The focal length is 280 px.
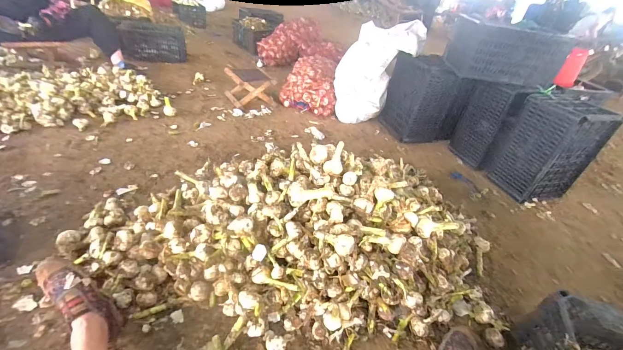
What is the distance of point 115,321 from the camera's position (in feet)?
2.248

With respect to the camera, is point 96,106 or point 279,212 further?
point 96,106

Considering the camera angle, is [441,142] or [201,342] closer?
[201,342]

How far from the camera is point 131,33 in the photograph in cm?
218.6

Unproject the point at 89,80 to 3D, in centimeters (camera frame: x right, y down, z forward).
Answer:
(-134.9, -57.6, 172.3)

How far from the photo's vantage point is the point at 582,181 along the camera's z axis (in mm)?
1718

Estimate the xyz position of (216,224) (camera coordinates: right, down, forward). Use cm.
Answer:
(-26.7, 14.1, 80.0)

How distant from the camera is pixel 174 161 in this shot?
1296 millimetres

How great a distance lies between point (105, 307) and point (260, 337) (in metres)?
0.373

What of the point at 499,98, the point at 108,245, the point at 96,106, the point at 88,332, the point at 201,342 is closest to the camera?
the point at 88,332

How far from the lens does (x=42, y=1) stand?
1811 millimetres

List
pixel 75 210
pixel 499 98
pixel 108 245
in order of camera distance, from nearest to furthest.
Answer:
1. pixel 108 245
2. pixel 75 210
3. pixel 499 98

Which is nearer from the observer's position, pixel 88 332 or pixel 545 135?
pixel 88 332

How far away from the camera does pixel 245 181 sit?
0.870m

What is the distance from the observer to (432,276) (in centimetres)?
77.0

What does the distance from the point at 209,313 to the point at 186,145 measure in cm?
89.6

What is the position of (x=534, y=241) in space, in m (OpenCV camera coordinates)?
(0.951, 0.282, 1.211)

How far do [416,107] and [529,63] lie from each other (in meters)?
0.510

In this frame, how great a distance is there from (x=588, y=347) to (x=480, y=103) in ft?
3.568

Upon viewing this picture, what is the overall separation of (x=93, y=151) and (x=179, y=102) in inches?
25.72

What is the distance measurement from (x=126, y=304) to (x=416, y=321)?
0.767 m

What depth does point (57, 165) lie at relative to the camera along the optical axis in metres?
1.149

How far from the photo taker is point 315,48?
2.516 m
